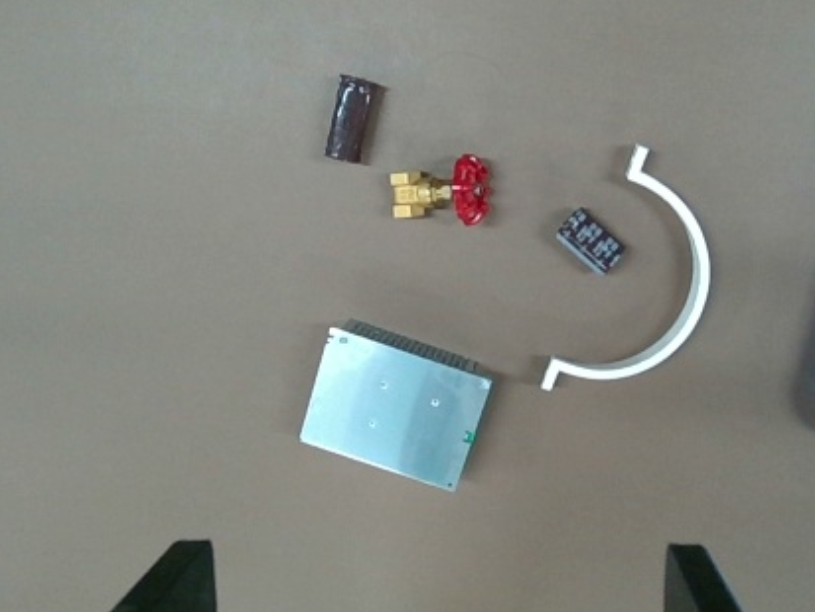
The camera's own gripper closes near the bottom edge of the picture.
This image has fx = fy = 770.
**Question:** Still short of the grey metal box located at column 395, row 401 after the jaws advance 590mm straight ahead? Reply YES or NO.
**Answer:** NO

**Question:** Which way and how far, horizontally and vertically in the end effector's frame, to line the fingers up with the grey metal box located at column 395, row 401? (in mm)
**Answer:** The gripper should go 61mm left and 56mm down.

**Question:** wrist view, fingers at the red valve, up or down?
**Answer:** Go up to aim at the red valve.

